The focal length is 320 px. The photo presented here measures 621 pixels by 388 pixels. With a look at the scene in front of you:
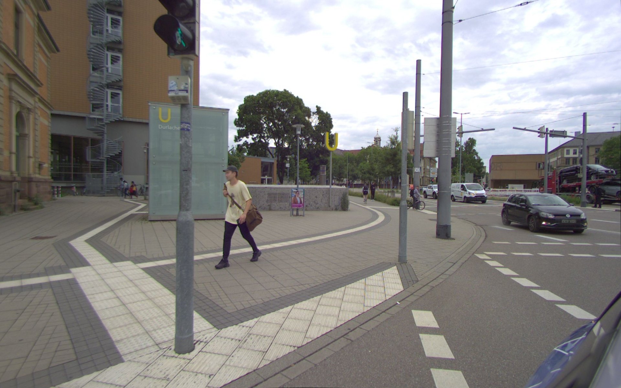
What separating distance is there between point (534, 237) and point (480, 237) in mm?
1712

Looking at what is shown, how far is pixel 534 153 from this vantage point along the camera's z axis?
199 feet

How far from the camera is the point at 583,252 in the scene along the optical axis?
791 centimetres

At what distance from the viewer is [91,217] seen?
525 inches

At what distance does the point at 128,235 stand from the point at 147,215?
11.2 feet

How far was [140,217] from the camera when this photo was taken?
12508 mm

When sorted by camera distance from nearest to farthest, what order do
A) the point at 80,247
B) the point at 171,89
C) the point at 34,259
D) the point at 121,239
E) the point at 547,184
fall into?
the point at 171,89, the point at 34,259, the point at 80,247, the point at 121,239, the point at 547,184

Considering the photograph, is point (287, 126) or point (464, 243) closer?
point (464, 243)

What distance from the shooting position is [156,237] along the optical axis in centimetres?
818

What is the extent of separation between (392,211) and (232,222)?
14.7 m

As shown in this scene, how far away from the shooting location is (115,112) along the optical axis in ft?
101

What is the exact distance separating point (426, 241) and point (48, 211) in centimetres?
1579

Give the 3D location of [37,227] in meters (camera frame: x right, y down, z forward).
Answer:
(-8.33, 1.10, 9.93)

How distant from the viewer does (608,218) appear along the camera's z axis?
54.4ft

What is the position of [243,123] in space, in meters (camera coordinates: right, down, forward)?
(-12.60, -12.76, 64.25)

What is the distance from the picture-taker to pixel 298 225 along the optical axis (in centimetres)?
1106

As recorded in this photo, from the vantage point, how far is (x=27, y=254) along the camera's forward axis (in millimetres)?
6146

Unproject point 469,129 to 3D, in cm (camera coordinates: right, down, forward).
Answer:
(1234, -440, 2434)

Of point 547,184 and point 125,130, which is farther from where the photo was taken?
point 547,184

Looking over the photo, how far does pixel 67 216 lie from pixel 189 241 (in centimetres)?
872

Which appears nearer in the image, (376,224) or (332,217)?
(376,224)

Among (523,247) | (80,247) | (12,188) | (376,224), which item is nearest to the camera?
(80,247)

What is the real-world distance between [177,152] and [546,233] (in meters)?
13.6
